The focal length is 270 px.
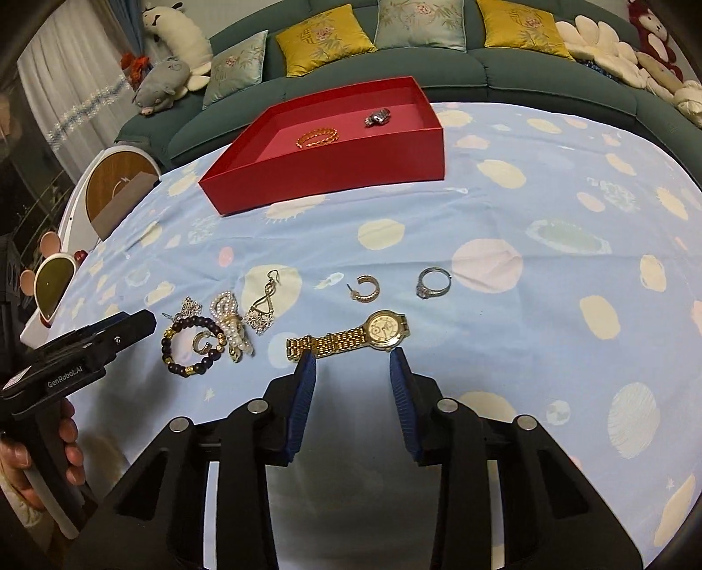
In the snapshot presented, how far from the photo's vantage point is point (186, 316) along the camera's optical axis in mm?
197

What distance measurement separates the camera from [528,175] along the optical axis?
0.635 feet

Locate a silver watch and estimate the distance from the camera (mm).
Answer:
(377, 118), 310 mm

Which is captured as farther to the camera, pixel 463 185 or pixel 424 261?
pixel 463 185

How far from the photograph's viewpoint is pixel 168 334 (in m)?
0.188

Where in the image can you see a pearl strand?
(227, 322)

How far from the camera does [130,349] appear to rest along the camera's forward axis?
19.3 centimetres

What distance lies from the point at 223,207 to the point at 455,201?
9.04 inches

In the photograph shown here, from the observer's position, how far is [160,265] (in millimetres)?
258

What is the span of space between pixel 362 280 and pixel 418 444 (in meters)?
0.118

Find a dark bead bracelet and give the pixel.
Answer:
(175, 350)

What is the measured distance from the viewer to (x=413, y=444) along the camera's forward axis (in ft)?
0.226

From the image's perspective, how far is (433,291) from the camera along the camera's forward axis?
154 mm

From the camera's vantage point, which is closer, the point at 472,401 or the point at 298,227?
the point at 472,401

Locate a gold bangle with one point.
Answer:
(317, 137)

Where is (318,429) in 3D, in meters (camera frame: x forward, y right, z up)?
(0.124, -0.017, -0.075)

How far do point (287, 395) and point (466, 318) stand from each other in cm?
10.3

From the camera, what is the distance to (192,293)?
212mm

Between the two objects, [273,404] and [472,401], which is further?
[472,401]

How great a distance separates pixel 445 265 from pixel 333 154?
5.07 inches

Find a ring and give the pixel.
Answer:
[433, 283]

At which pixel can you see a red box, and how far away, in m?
(333, 171), 0.220 m

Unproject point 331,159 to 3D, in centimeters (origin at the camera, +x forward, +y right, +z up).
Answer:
(21.0, -1.6, 10.5)
